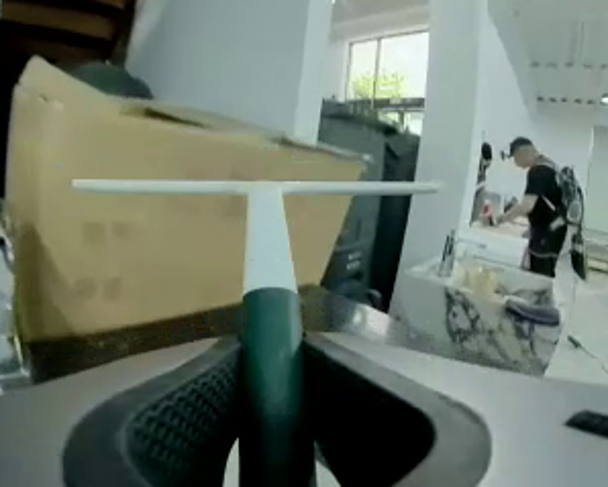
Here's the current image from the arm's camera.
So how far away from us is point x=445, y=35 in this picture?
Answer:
About 119.7 cm.
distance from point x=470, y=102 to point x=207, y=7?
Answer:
It's about 120.2 cm.
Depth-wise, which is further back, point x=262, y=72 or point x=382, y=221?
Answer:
That's point x=382, y=221.
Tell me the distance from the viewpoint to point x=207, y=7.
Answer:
Close to 98.6 cm.
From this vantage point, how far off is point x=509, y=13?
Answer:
Roughly 227.1 cm from the viewpoint.
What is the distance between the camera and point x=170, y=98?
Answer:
Close to 121.1 cm.
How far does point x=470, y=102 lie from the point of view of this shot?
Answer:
119.4 cm.
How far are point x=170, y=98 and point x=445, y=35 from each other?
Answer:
approx 133.3 cm
